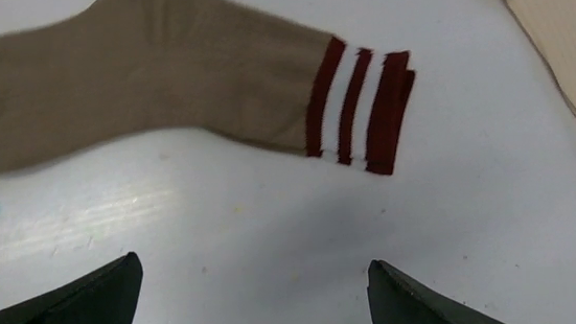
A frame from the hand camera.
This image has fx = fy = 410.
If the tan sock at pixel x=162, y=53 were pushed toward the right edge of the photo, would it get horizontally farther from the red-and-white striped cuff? no
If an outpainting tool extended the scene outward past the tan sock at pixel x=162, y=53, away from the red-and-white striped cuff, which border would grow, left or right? left
